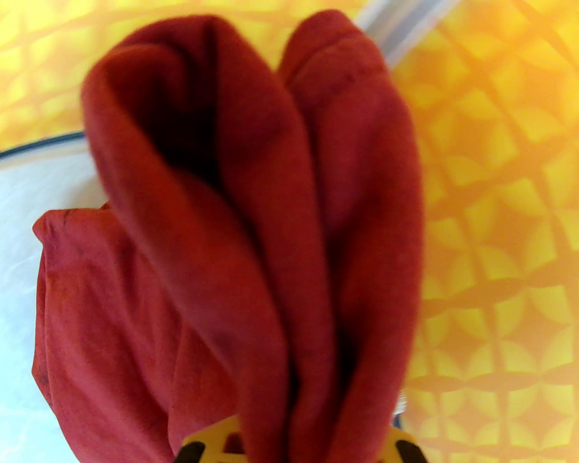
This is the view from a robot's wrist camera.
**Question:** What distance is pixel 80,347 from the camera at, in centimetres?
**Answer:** about 16.6 centimetres

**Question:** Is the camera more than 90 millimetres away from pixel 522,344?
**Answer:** yes

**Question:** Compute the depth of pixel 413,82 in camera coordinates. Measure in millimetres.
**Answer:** about 228 millimetres

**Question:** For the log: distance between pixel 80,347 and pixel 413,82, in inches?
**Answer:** about 13.7 inches

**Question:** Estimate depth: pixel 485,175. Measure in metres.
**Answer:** about 0.187 metres

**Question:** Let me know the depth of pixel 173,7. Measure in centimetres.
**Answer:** about 15.0 centimetres

